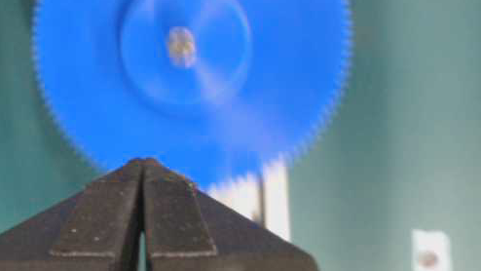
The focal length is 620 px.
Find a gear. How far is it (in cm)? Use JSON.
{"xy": [192, 38], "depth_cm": 27.1}
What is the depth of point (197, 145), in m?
0.287
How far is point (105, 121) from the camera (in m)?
0.290
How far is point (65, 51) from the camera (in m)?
0.285
